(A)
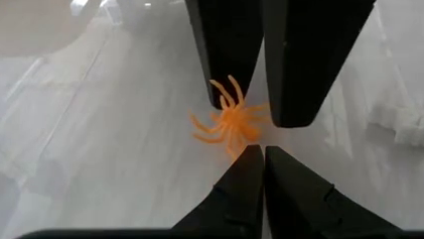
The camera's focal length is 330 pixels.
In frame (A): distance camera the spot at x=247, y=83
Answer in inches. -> roughly 4.7 inches
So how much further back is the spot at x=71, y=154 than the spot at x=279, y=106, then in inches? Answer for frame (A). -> roughly 1.6 inches
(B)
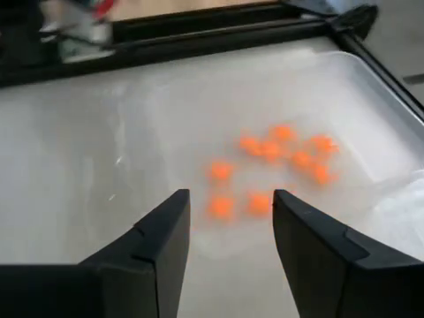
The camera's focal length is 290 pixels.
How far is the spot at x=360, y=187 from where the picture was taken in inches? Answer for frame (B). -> roughly 9.9 inches
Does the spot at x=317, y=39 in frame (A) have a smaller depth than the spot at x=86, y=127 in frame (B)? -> yes
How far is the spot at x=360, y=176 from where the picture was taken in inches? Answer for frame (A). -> roughly 3.9 inches
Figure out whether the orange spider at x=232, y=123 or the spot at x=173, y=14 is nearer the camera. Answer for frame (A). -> the orange spider at x=232, y=123
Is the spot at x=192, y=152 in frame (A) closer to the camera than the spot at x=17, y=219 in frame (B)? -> yes
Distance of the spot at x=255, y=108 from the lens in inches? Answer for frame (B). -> roughly 11.9 inches
